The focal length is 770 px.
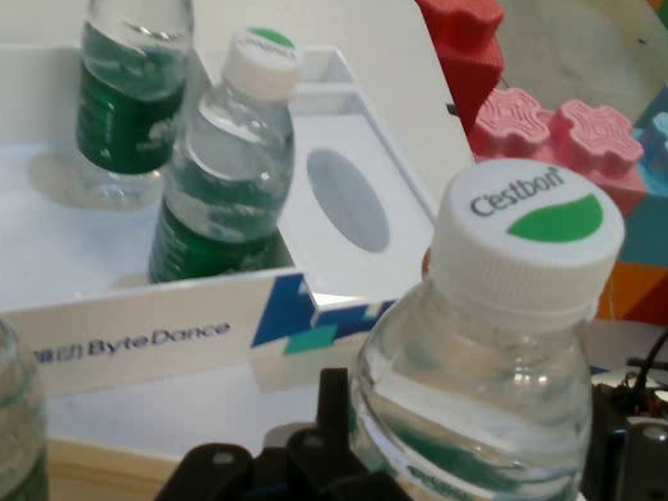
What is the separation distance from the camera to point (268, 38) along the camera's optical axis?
0.32 m

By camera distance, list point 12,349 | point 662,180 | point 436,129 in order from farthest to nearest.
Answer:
1. point 662,180
2. point 436,129
3. point 12,349

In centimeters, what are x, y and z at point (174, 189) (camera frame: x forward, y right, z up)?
(36.0, -7.5, 2.9)

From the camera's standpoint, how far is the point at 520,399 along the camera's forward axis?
0.15m

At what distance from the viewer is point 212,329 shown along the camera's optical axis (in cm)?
40.3

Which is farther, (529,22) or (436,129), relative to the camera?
(529,22)

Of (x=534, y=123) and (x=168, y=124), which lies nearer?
(x=168, y=124)

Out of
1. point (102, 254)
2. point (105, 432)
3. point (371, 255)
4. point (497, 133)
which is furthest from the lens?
point (497, 133)

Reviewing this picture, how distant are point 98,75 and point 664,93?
116.3cm

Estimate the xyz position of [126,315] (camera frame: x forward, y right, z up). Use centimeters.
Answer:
(36.4, -9.9, -3.1)

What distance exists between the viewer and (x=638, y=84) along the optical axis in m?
1.99

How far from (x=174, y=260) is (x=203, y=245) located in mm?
24

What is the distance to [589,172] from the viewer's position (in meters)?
1.12

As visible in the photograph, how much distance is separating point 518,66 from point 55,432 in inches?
67.20

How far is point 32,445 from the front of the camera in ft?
0.84

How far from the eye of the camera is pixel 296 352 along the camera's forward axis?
1.504 feet

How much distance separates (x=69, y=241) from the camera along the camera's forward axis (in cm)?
46.3

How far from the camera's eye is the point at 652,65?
2.08 meters

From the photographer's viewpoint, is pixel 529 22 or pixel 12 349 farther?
pixel 529 22

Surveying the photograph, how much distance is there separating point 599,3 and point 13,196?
2.11 meters

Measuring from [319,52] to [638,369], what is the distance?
988 mm

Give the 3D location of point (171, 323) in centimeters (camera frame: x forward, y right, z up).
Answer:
(38.3, -8.1, -3.6)

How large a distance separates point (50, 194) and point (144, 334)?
0.502 ft
